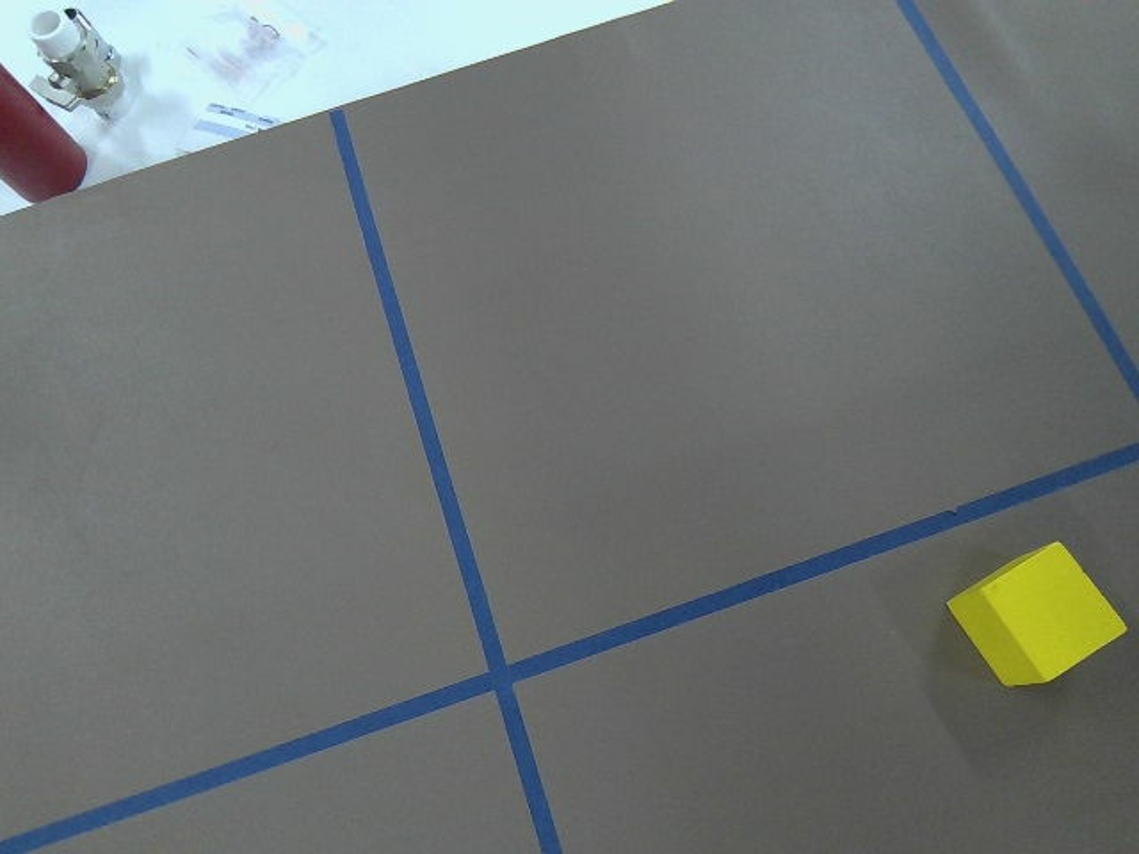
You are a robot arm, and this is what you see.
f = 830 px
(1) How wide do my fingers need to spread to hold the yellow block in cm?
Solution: 6.5 centimeters or so.
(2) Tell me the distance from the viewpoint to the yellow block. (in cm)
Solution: Its depth is about 39.8 centimeters.
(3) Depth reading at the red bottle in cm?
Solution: Depth: 60.1 centimeters.
